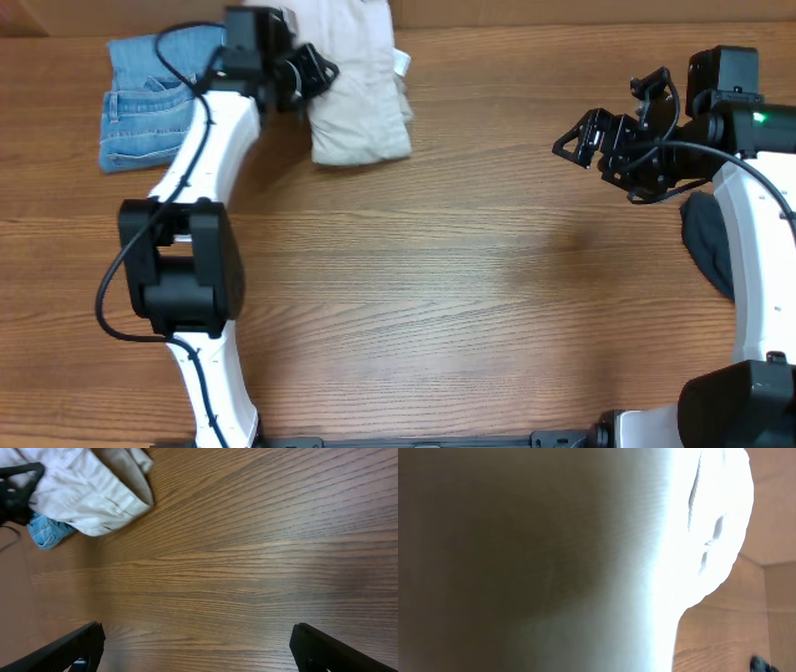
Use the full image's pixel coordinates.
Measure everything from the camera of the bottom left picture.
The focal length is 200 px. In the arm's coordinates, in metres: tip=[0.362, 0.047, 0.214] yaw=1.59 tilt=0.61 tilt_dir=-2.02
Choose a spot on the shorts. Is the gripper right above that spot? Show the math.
Shorts: pixel (88, 488)
Going straight down, the gripper lands at: (282, 562)
Error right in the picture ≈ -0.304 m
Error up in the picture ≈ 0.112 m
Picture right, in the arm's axes = (cos(yaw), sin(yaw)) = (cos(1.59), sin(1.59)) = (-0.019, 1.000)
Picture up, in the arm's axes = (-sin(yaw), cos(yaw)) = (-1.000, -0.019)
Move = error right · picture right + error up · picture up = -0.304 · (-0.019, 1.000) + 0.112 · (-1.000, -0.019) = (-0.106, -0.306) m
Goal = tip + move = (0.362, 0.047) + (-0.106, -0.306) = (0.256, -0.259) m
Distance to move = √((-0.106)² + (-0.306)²) = 0.324 m
Lined up (within 0.02 m)? 0.324 ≥ 0.02, so no
